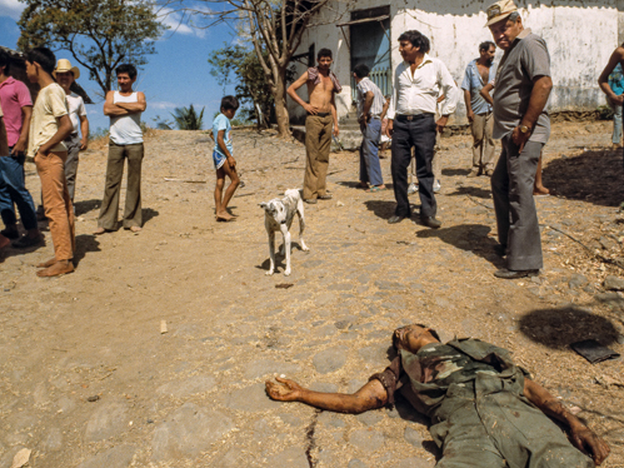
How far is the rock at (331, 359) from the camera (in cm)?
284.6
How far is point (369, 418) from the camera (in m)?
2.415
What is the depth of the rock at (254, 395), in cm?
253.2
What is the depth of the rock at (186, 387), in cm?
265.2
